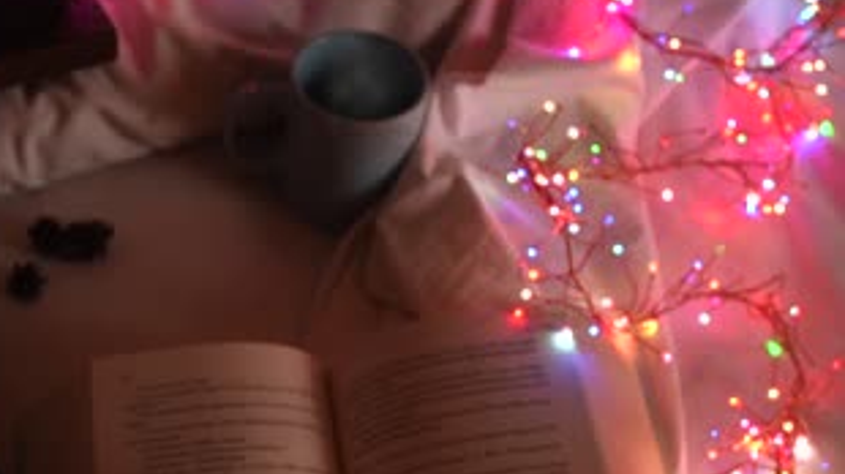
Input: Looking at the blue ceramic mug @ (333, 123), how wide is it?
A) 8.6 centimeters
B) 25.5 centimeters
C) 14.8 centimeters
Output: A
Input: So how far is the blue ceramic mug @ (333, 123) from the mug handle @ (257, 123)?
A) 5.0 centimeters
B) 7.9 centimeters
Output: B
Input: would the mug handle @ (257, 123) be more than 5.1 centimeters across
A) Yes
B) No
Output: B
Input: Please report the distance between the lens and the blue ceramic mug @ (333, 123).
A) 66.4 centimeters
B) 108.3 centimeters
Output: B
